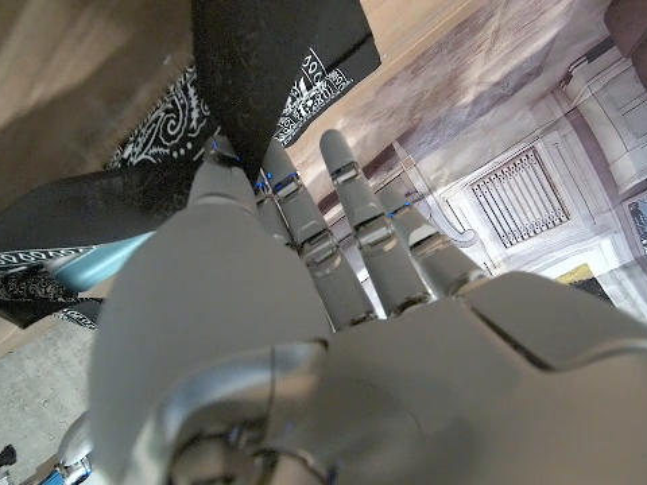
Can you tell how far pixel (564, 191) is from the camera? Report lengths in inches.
27.2in.
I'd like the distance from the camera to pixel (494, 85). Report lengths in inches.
26.5in.
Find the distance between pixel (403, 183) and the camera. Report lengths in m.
0.759m.
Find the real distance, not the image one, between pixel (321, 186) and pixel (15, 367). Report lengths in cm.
86.8cm.
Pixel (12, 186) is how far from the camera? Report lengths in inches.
6.0in.
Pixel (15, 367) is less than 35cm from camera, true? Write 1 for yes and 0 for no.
0
